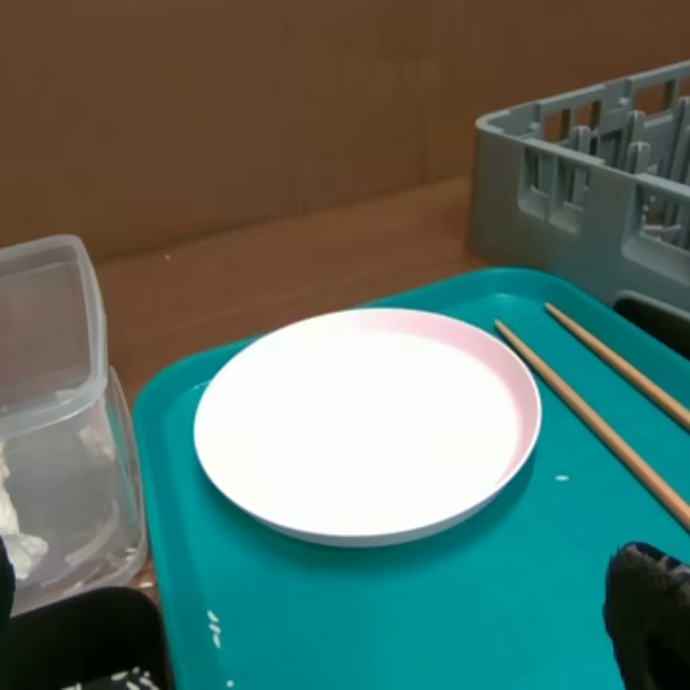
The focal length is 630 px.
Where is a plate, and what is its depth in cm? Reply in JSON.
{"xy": [368, 414], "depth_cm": 35.0}
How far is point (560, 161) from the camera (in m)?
0.406
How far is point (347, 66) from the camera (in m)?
0.571
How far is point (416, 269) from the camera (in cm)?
50.7
